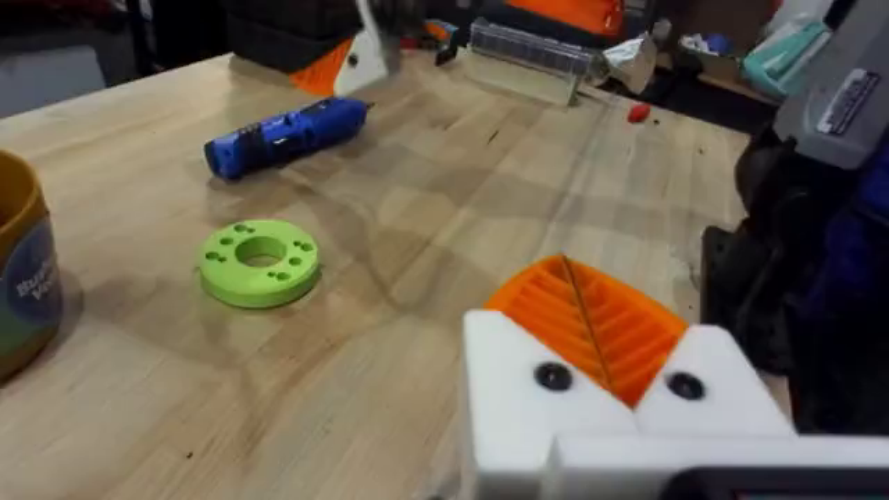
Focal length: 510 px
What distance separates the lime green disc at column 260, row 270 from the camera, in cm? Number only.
37.5
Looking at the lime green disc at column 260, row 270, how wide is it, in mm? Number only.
84
